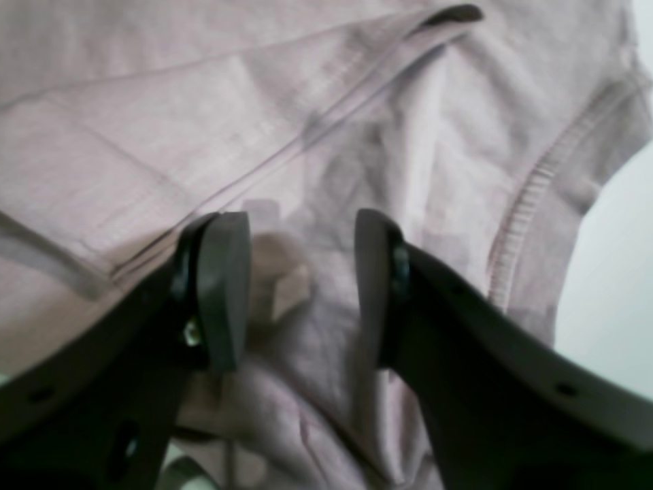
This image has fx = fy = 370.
distance from camera to pixel (603, 253) in millimeters?
About 177mm
Work out how far pixel (614, 116) is from pixel (614, 156). Answer in millimeters.
About 18mm
What's the camera depth reading for pixel (466, 401) in millimeters?
About 69mm
Estimate depth: pixel (610, 137). Answer in millimeters.
About 172mm
What's the distance to pixel (58, 393) from the camera position in millimeters?
About 51mm
Distance from camera to pixel (264, 339): does it exceed 70mm? Return a boolean.
True
How far away does pixel (614, 156) sit from the point where this was shot in millimeters?
About 173mm
